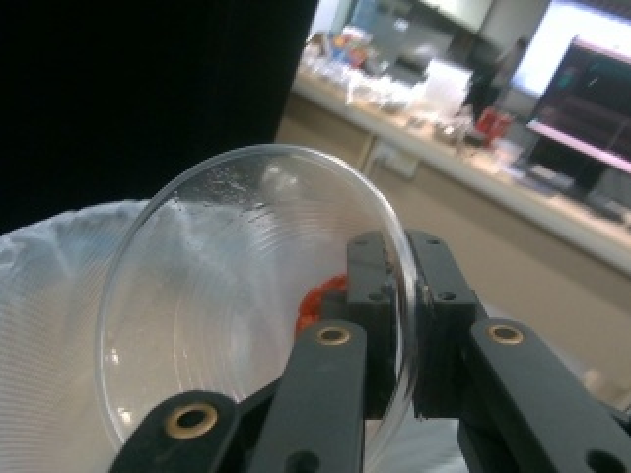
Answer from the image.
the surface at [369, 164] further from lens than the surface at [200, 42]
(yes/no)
Yes
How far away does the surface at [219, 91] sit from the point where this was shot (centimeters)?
99.5 centimetres
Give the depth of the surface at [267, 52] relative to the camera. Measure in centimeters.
103.0 centimetres
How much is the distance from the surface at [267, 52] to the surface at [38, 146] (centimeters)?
52.0 centimetres
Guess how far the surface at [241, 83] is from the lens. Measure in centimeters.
103.0 centimetres
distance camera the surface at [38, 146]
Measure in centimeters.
84.2 centimetres
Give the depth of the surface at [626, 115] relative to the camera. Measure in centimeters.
132.4 centimetres
